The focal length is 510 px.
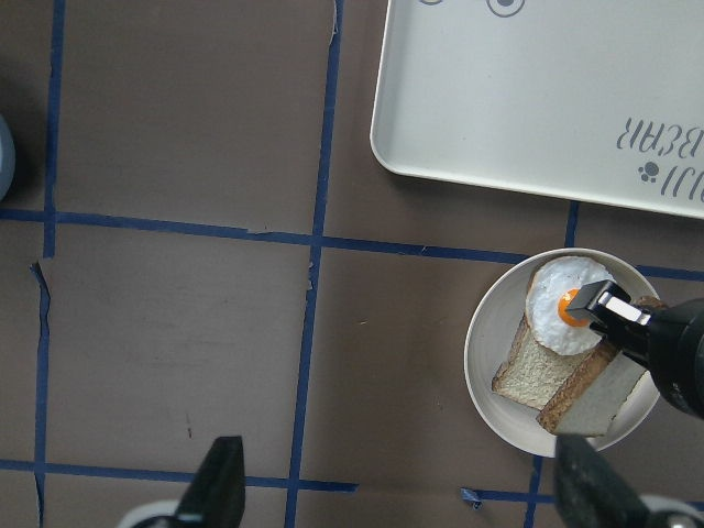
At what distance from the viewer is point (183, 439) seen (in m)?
0.484

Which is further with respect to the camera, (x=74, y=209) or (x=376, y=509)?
(x=376, y=509)

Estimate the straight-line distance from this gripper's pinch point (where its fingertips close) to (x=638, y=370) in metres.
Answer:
0.290

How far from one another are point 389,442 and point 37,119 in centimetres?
43.7

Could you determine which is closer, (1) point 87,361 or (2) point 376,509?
(1) point 87,361

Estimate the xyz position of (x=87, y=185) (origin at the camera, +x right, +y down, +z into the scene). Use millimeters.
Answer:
(-239, -72, 456)

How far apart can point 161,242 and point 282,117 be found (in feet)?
0.519

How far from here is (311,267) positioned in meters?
0.475

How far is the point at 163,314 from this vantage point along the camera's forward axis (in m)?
0.471

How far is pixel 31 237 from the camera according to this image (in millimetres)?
457

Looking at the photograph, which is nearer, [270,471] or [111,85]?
[111,85]

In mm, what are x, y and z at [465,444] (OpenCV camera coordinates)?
(109, 176, 501)

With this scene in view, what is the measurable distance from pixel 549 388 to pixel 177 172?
0.397 m

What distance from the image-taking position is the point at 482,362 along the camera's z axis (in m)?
0.484

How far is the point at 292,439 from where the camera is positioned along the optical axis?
1.609 feet

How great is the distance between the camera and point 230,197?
0.464m

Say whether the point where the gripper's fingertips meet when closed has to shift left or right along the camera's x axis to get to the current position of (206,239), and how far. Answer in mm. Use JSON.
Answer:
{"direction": "left", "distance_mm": 148}

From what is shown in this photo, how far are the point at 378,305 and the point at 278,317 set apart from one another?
0.311 feet

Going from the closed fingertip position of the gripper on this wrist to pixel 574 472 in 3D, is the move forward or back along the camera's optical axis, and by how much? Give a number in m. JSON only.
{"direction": "back", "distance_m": 0.028}

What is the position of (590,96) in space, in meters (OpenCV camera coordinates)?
(0.218, -0.158, 0.472)

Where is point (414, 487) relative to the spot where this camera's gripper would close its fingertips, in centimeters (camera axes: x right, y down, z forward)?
(4.6, 16.1, 34.2)

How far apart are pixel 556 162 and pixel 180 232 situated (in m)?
0.353

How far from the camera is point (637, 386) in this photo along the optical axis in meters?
0.488

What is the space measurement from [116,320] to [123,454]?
12.9cm

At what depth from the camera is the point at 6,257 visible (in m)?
0.457
